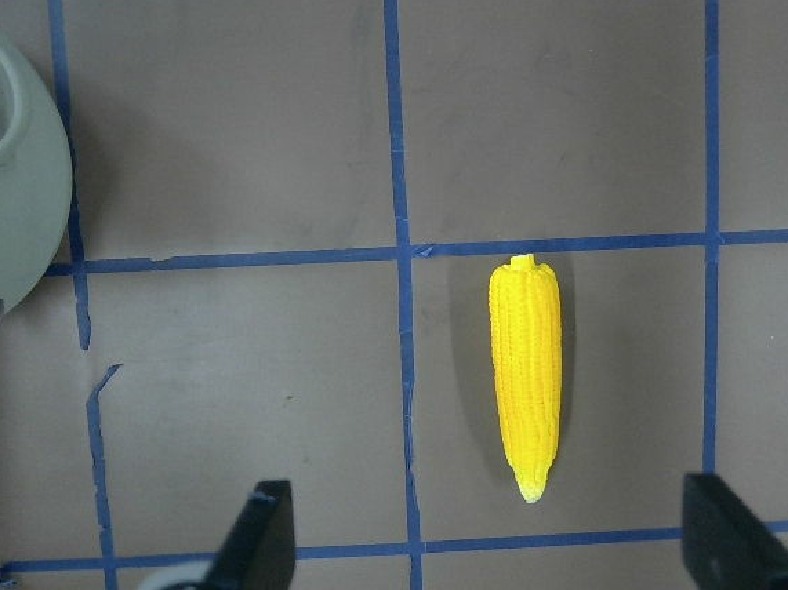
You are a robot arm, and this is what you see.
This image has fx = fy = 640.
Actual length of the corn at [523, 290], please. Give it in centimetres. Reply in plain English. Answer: The length of the corn at [523, 290] is about 19 centimetres.
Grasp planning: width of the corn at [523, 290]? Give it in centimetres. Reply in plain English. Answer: In reality, the corn at [523, 290] is 5 centimetres wide.
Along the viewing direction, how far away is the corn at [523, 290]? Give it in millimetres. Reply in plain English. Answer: The range from the camera to the corn at [523, 290] is 448 millimetres.
